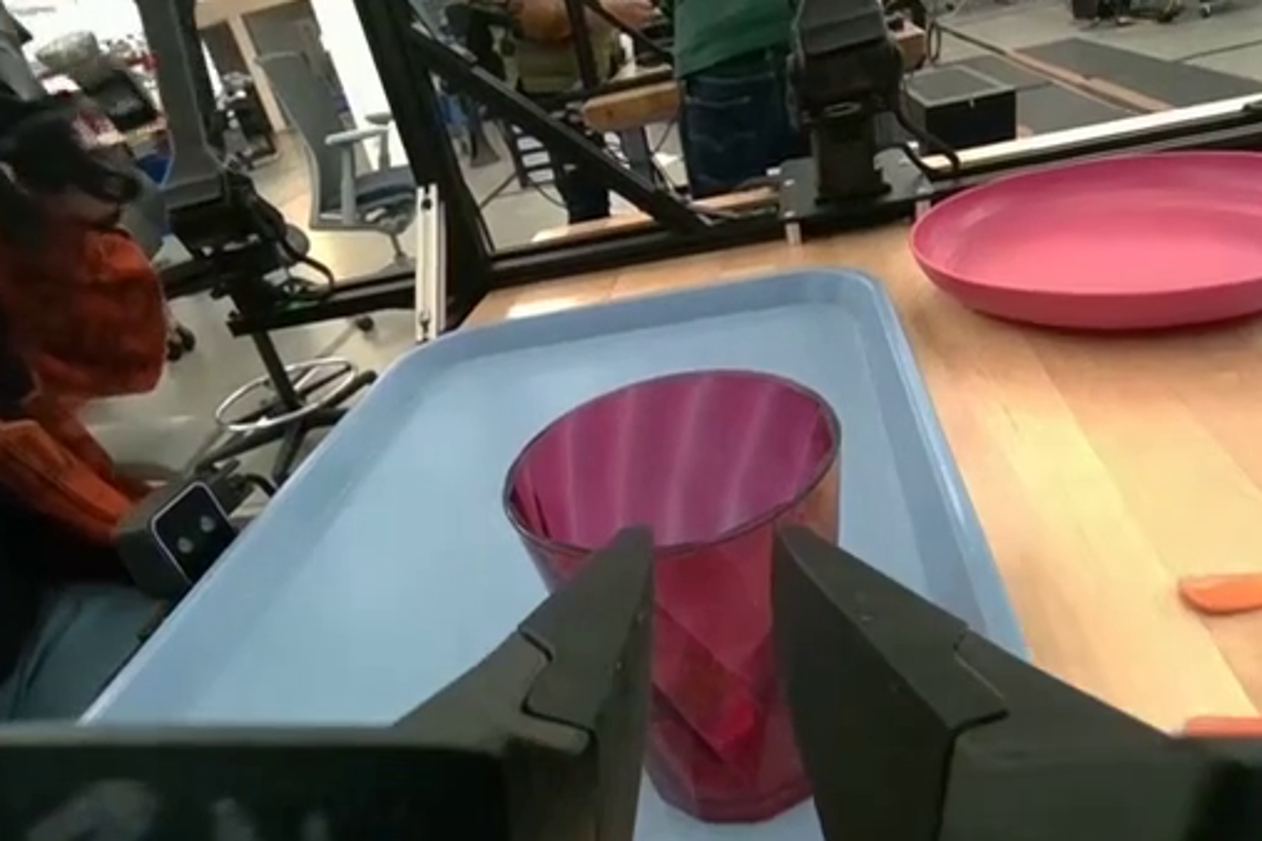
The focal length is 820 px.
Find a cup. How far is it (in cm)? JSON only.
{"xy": [698, 454], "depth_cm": 24.6}
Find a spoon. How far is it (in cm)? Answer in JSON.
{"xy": [1223, 595], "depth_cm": 27.5}
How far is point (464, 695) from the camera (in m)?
0.064
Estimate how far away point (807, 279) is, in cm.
56.9
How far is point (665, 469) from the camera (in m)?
0.247
